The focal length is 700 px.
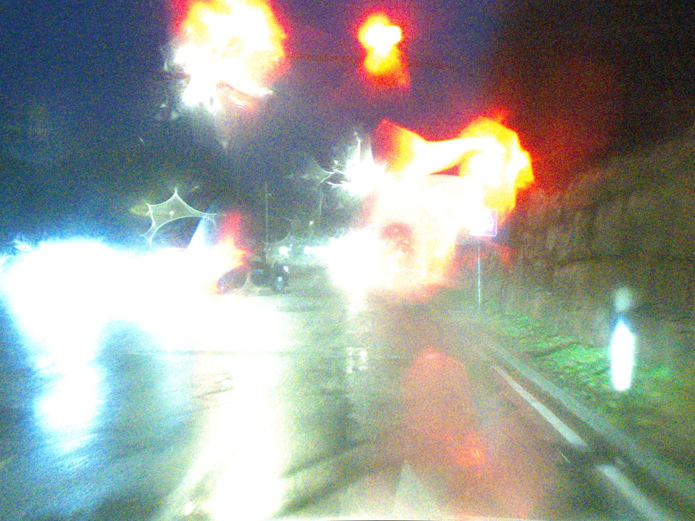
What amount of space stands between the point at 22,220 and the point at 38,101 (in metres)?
13.8

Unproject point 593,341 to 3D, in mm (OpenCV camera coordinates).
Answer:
(3159, 1001, 8896)

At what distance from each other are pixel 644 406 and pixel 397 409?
7.65 feet

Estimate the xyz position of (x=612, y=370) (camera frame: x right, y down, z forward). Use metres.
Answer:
(2.81, 1.12, 7.32)

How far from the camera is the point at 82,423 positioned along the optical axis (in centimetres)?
626

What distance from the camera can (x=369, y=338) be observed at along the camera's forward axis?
12280 millimetres

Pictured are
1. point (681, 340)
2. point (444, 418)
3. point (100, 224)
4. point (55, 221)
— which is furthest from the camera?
point (55, 221)

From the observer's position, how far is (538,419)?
279 inches

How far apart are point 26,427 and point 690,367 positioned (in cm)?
609

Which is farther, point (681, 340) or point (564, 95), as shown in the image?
point (564, 95)

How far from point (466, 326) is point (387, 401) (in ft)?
30.1

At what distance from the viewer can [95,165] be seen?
25.0 m

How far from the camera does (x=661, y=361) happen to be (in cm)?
719

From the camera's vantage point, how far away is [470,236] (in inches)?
641

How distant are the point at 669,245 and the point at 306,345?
594 cm

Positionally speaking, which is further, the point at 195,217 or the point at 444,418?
the point at 195,217

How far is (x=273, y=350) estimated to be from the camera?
10659 mm

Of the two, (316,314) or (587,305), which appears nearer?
(587,305)

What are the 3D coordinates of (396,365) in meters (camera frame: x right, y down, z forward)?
(0.64, 1.32, 9.22)

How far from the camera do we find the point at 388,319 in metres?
16.0

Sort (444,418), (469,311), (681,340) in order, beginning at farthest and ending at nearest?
1. (469,311)
2. (681,340)
3. (444,418)

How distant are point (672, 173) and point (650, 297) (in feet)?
4.37

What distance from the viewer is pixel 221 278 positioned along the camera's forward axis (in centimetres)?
2321
